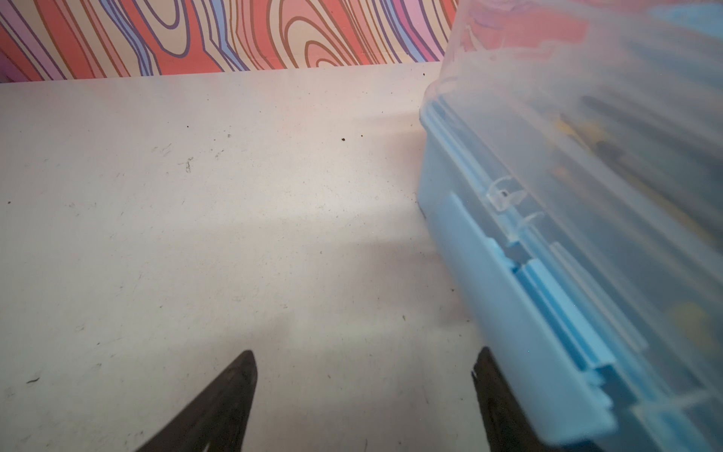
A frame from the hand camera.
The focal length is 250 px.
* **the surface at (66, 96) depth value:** 323 mm.
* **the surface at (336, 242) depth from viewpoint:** 181 mm.
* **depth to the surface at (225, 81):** 350 mm.
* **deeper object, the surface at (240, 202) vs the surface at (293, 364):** The surface at (240, 202).
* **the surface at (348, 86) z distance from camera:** 340 mm.
